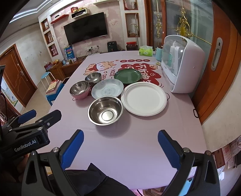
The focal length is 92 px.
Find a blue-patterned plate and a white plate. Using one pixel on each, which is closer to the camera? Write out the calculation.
Blue-patterned plate: at (107, 89), depth ≈ 52.4 cm
White plate: at (144, 98), depth ≈ 45.1 cm
Compare the depths: 45.1 < 52.4
Closer to the camera: white plate
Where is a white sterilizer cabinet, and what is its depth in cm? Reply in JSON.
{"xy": [182, 64], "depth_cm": 30.0}
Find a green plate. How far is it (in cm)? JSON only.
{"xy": [127, 75], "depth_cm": 58.6}
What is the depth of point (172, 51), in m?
0.402
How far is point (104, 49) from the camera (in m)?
2.028
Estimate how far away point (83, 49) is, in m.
2.001
